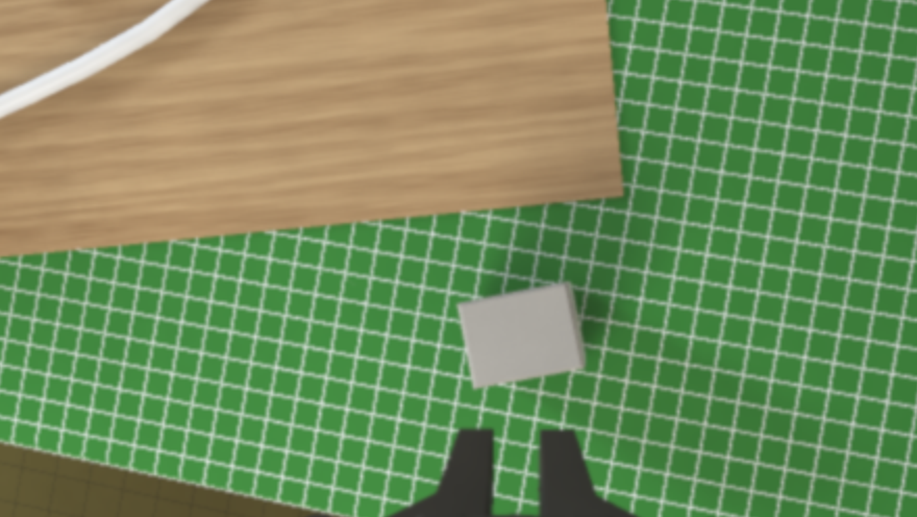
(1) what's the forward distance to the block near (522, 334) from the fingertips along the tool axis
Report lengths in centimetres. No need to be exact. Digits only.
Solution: 10
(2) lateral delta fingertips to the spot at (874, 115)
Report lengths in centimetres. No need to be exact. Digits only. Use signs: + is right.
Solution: +11
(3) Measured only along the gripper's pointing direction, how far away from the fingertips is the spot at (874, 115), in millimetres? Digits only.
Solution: 149
